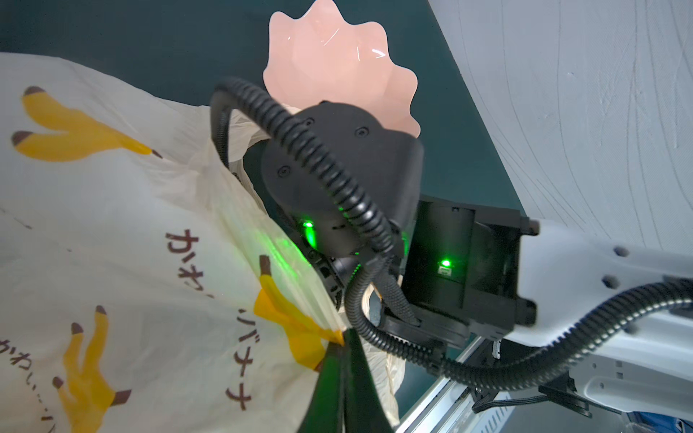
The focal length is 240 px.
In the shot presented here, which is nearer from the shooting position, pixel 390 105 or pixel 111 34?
pixel 111 34

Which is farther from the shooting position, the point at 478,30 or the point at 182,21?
the point at 478,30

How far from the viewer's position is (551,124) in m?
0.517

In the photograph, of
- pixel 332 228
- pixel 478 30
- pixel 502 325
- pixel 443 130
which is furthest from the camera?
pixel 478 30

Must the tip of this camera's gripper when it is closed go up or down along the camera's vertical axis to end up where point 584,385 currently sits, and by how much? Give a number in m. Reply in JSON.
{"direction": "down", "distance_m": 0.158}

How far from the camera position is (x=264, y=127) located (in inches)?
3.00

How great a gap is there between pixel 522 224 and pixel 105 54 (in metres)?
0.440

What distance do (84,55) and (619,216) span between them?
2.874ft

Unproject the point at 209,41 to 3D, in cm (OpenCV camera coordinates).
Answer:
(-18.5, -22.0, 33.5)

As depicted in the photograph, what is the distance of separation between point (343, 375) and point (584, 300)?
0.405 ft

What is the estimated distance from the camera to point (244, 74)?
1.133 feet

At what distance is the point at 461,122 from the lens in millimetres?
542

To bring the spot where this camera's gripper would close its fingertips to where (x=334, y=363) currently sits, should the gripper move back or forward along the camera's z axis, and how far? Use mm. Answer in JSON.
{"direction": "back", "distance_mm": 18}

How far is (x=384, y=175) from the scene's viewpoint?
0.316ft

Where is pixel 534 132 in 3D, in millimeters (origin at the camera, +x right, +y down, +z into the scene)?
(429, -165, 544)

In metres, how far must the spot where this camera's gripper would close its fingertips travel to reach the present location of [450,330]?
0.070

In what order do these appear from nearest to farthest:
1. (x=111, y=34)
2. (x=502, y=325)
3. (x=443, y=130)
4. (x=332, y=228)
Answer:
1. (x=332, y=228)
2. (x=502, y=325)
3. (x=111, y=34)
4. (x=443, y=130)

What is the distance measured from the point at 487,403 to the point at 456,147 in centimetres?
43.2

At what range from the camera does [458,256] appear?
143 mm

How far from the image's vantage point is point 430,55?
54.6cm

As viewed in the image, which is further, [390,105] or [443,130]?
[443,130]

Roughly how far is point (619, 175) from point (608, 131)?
0.262ft

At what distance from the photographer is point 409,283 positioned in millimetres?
145

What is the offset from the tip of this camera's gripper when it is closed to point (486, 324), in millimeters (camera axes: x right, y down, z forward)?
(73, 3, 30)

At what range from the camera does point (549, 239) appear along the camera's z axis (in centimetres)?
13.3

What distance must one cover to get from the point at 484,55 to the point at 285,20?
49.3cm

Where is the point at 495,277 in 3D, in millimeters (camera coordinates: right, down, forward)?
(83, 34, 133)
